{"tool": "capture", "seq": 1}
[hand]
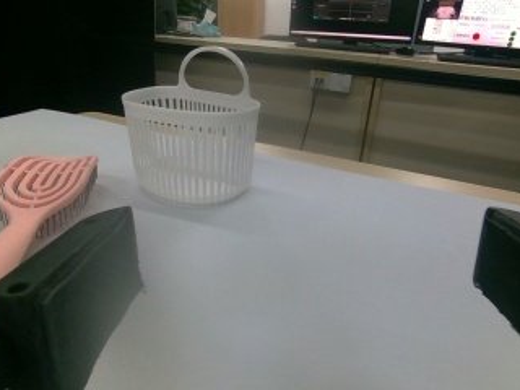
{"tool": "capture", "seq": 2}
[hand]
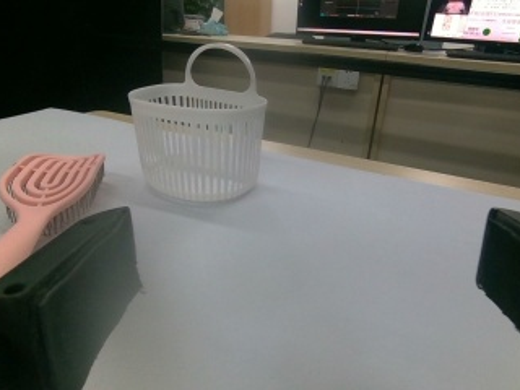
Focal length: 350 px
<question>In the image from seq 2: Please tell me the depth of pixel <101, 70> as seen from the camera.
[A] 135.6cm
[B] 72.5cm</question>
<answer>[A] 135.6cm</answer>
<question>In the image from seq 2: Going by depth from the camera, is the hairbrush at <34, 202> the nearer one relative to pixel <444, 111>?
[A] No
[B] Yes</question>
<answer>[B] Yes</answer>
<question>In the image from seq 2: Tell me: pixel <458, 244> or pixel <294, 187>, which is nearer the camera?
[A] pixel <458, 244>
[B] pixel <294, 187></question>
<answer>[A] pixel <458, 244></answer>
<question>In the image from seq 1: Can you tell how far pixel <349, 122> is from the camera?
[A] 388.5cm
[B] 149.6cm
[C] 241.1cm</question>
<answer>[B] 149.6cm</answer>
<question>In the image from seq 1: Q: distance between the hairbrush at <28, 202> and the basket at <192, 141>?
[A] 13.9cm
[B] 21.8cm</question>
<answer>[A] 13.9cm</answer>
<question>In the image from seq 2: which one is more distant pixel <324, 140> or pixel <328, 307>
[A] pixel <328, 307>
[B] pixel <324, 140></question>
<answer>[B] pixel <324, 140></answer>
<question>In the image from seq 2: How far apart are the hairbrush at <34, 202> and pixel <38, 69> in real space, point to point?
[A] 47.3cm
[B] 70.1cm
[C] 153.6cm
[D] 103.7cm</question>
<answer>[D] 103.7cm</answer>
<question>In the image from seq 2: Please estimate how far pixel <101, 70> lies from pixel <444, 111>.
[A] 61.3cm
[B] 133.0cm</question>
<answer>[B] 133.0cm</answer>
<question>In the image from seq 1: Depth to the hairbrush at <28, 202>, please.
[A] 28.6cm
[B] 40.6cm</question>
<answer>[A] 28.6cm</answer>
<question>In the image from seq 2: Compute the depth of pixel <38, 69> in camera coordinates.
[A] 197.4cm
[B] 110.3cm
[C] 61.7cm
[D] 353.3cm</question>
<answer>[B] 110.3cm</answer>
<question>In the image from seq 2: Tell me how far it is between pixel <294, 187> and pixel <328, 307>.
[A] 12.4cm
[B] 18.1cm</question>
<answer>[B] 18.1cm</answer>
